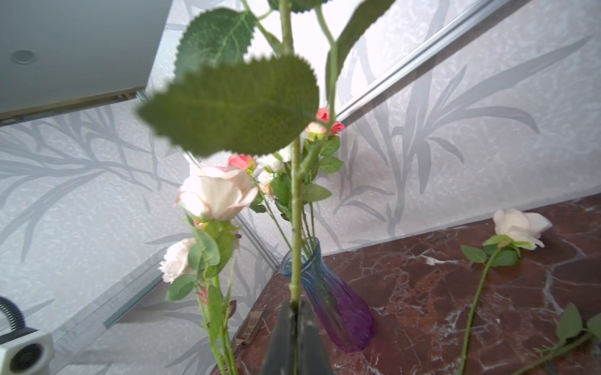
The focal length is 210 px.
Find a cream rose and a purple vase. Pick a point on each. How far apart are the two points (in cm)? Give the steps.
Cream rose: pixel (516, 224), depth ≈ 38.4 cm
Purple vase: pixel (341, 309), depth ≈ 43.1 cm
Difference across the image ≈ 35.2 cm
Depth difference = 43.1 - 38.4 = 4.7 cm
Distance = √(difference across the image² + depth difference²) = √(35.2² + 4.7²) = 35.5 cm
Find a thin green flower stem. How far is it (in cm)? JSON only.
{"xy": [489, 263], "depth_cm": 39.6}
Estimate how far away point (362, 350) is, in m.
0.435
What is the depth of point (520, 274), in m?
0.364
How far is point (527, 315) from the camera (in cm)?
31.8
